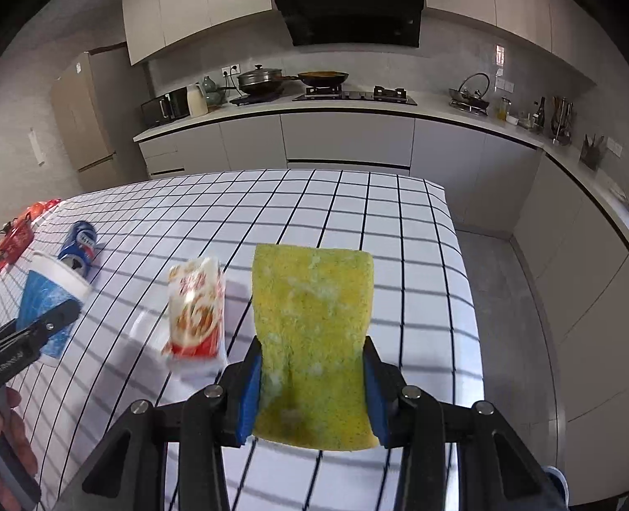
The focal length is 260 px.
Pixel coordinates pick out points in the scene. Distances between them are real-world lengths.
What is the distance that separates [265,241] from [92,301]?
0.253m

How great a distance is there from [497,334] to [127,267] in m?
1.440

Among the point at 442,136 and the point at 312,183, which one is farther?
the point at 442,136

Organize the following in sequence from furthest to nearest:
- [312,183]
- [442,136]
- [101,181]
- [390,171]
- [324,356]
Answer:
[101,181]
[390,171]
[442,136]
[312,183]
[324,356]

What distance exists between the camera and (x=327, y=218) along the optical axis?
1.021 feet

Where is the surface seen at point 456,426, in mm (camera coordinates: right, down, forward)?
(45, 52, 57)

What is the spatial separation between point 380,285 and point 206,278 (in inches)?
6.17

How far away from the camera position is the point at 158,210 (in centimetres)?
38.2

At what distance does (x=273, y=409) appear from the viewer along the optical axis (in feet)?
0.298

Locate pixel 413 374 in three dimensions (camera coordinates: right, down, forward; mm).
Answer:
(74, 87, 165)

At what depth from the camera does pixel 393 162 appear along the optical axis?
1377 millimetres

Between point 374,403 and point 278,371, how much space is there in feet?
0.140

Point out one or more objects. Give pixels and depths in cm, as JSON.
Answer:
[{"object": "yellow sponge", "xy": [313, 331], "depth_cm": 10.5}]

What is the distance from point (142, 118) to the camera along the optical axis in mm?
1657

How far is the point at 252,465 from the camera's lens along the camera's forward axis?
0.123m

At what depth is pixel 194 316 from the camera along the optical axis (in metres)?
0.179

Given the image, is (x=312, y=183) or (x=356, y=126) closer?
(x=312, y=183)

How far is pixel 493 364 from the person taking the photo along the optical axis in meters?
0.901
